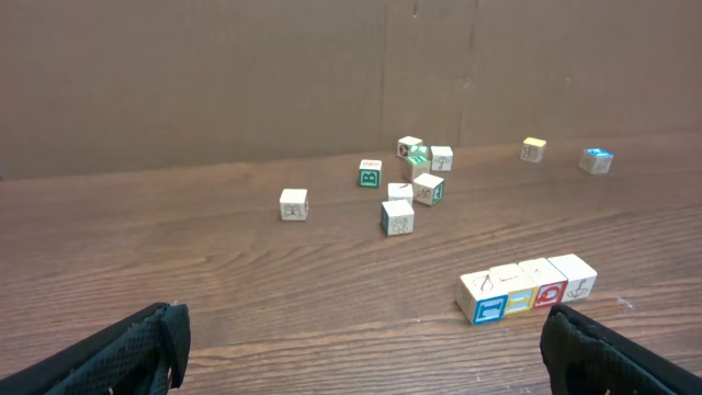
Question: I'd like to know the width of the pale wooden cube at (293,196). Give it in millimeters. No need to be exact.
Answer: around 34 mm

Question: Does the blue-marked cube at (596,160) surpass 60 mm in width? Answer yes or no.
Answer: no

